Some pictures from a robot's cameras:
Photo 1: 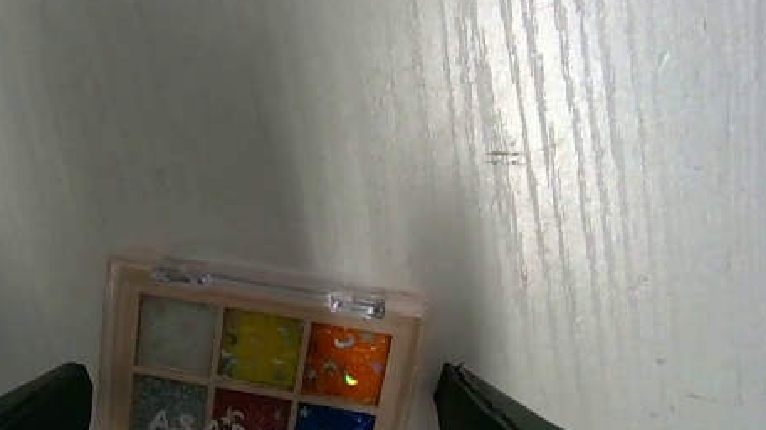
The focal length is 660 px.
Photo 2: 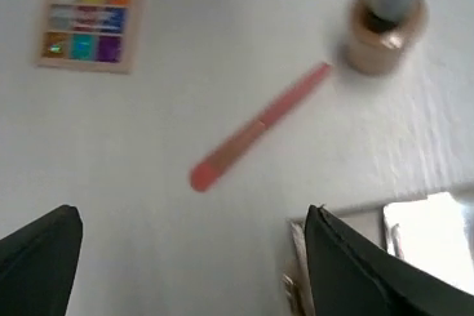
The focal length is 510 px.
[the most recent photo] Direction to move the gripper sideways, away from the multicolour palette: right.
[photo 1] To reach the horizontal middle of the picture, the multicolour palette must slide right.
